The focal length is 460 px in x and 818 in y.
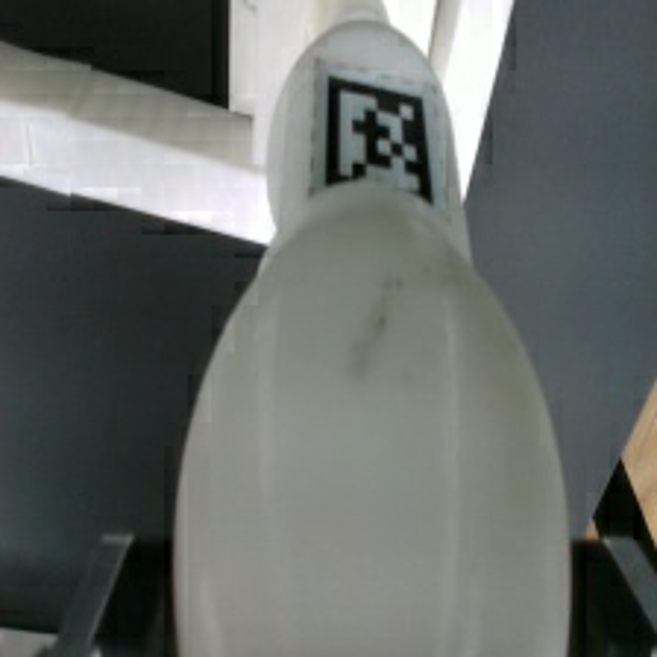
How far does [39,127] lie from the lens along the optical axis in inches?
7.64

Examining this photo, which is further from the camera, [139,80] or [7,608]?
[7,608]

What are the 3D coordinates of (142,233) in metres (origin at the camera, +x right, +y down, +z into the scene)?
(-0.100, -0.027, 0.244)

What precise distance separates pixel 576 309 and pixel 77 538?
1.108ft

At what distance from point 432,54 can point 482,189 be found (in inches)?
2.58

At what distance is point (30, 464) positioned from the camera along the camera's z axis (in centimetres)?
30.0

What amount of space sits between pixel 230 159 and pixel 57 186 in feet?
0.247

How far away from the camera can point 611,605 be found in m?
0.084

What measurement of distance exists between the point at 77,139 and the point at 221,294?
8.4 centimetres

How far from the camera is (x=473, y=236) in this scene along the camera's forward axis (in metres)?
0.250

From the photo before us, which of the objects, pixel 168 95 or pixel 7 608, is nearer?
pixel 168 95

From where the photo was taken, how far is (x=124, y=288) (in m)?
0.255

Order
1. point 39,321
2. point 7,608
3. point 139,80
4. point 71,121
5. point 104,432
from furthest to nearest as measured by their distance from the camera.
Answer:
point 7,608, point 104,432, point 39,321, point 139,80, point 71,121

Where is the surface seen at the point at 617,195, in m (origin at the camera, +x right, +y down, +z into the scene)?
(0.150, -0.038, 0.245)

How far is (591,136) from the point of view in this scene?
0.762 feet

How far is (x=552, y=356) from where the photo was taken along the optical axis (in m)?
0.282

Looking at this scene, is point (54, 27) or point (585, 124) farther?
point (585, 124)

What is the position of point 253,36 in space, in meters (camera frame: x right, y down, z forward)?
(-0.034, -0.070, 0.200)

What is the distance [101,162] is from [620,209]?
25.8cm

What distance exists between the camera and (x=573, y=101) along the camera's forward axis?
0.739 ft

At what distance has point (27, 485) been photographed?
30.6 centimetres

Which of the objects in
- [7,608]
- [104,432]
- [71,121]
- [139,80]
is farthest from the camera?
[7,608]

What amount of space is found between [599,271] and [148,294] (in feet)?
0.828
